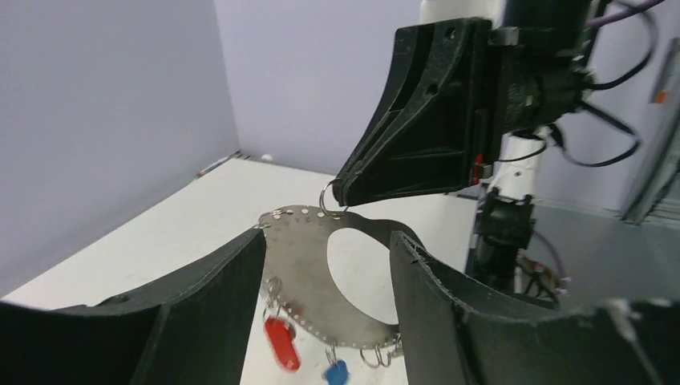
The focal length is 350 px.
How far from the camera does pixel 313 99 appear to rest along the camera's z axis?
36.84 inches

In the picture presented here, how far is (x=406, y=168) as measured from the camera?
0.693 ft

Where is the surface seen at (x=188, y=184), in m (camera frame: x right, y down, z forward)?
(-0.418, -0.036, 0.964)

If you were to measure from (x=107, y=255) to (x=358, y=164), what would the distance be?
0.67 m

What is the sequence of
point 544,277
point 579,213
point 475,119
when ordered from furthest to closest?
point 579,213
point 544,277
point 475,119

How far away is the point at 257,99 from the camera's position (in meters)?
1.01

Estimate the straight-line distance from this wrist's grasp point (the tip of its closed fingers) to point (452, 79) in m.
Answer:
0.12

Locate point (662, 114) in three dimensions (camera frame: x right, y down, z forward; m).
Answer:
(0.605, -0.154, 0.639)

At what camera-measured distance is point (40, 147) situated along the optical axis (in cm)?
61.6

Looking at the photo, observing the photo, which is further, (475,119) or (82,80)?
(82,80)

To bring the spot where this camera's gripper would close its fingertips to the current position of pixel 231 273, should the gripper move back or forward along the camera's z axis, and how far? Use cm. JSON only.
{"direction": "back", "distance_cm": 4.7}

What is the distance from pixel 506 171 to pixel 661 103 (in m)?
0.41

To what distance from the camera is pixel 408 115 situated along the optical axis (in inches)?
7.87

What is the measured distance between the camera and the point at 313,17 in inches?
32.65

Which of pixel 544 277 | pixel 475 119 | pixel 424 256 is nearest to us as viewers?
pixel 424 256

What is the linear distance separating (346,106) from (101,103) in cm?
54.5

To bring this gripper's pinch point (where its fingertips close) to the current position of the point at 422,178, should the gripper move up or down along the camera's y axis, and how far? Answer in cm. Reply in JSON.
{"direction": "up", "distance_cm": 2.9}

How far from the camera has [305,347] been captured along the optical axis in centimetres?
48.1

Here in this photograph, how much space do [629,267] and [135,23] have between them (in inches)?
42.07

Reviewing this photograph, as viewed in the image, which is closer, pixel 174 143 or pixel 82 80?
pixel 82 80

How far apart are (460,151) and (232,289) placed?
162 mm

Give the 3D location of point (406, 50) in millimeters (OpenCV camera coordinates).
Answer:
(44, -93, 219)

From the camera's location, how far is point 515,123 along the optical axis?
240mm

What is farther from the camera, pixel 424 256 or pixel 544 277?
pixel 544 277

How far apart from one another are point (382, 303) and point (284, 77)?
2.187 ft

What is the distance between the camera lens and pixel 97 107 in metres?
0.69

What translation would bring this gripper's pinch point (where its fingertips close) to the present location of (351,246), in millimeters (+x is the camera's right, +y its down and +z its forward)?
(31, 79, 524)
